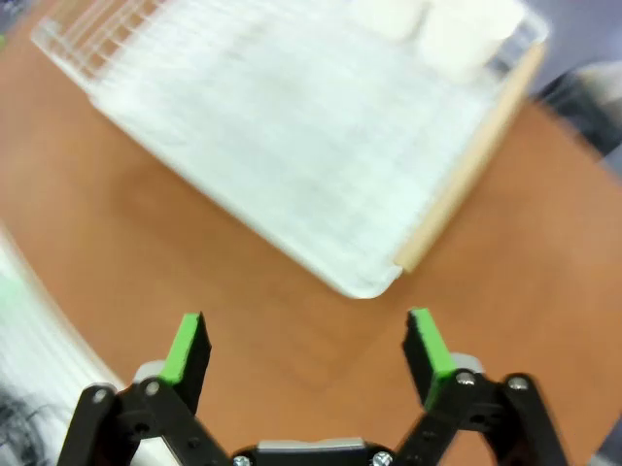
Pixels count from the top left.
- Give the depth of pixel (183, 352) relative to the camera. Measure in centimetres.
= 11.2
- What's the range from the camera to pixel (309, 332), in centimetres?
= 34.8
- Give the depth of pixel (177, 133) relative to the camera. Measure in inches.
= 15.2
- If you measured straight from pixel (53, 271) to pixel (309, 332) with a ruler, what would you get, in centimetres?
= 35.0
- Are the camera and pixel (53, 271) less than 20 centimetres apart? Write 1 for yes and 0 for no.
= 0
